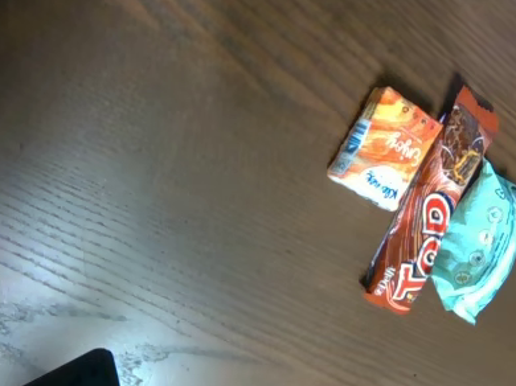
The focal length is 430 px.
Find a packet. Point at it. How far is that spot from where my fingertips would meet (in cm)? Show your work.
Where the fingertips would meet: pixel (315, 375), depth ≈ 9.5 cm
Packet: pixel (405, 255), depth ≈ 33.3 cm
Forward = object depth − fingertip depth = 33.3 − 9.5 = 23.8 cm
Right of the fingertips ≈ 6.7 cm
Down from the fingertips ≈ -0.9 cm
Distance = √(forward² + right² + down²) = √(23.8² + 6.7² + (-0.9)²) = 24.7 cm
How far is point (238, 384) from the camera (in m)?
0.338
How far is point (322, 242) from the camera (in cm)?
33.0
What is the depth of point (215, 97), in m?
0.282
